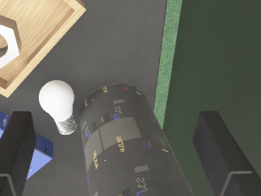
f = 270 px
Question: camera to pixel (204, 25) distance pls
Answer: 823 millimetres

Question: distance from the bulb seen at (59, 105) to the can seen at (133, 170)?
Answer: 81 millimetres

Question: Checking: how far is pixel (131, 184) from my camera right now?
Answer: 154 millimetres

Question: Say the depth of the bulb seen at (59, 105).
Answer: 206 millimetres

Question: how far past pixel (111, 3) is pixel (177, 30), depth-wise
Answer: 816 millimetres

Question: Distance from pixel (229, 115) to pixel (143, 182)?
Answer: 649 millimetres

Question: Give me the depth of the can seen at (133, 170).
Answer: 161 millimetres

